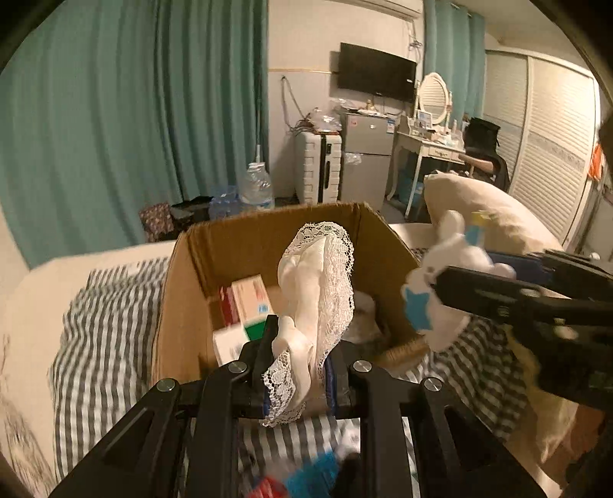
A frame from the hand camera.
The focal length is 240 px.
Q: In this picture, how far from the camera is the spot at pixel (436, 184)? Roughly is fine.
A: 0.5 meters
Q: Please report the distance between the lens and the spot at pixel (210, 113). Roughly is fine.
A: 1.5 meters
Q: Determine the distance from the spot at pixel (174, 234) to the spot at pixel (319, 69). Roughly is fine.
A: 1.8 meters
Q: Give me the range from the camera to the spot at pixel (174, 234). Roughly is fine.
A: 1.7 meters
Q: Which one is more distant from the lens: the spot at pixel (251, 286) or the spot at pixel (319, 69)?
A: the spot at pixel (319, 69)
Q: dist the spot at pixel (210, 113) to the spot at pixel (223, 273)? Roughly is fine.
A: 1.7 meters
Q: Quick check: how far is the spot at pixel (251, 286) from the spot at pixel (436, 184)? Roughly is fine.
A: 0.5 meters
